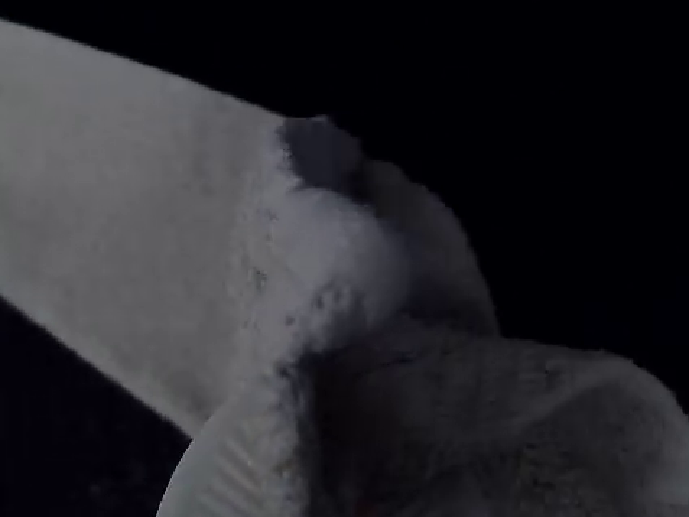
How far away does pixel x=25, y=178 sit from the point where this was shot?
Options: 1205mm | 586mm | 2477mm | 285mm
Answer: 285mm
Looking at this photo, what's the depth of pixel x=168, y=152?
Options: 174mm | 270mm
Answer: 270mm
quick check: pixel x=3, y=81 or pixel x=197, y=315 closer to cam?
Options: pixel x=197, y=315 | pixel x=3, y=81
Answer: pixel x=197, y=315
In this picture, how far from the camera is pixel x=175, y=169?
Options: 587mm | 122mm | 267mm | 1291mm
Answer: 267mm
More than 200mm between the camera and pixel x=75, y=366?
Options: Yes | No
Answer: Yes
